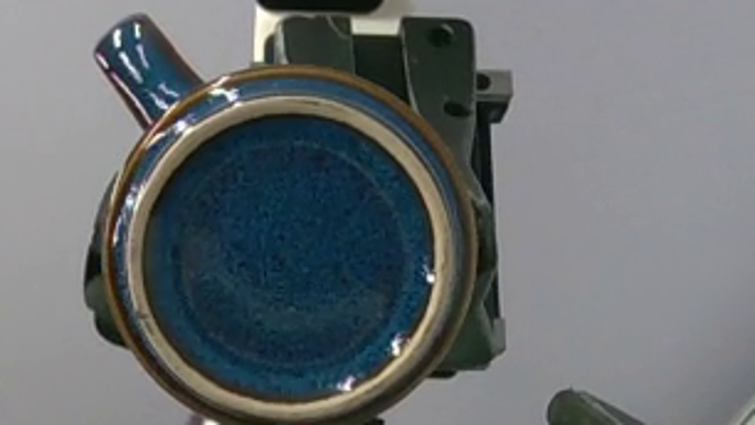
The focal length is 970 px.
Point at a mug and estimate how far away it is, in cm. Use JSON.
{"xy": [289, 243], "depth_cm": 14.9}
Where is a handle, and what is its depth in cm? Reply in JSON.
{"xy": [136, 58], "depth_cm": 18.6}
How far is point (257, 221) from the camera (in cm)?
14.8
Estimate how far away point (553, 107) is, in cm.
74.5
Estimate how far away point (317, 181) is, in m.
0.148
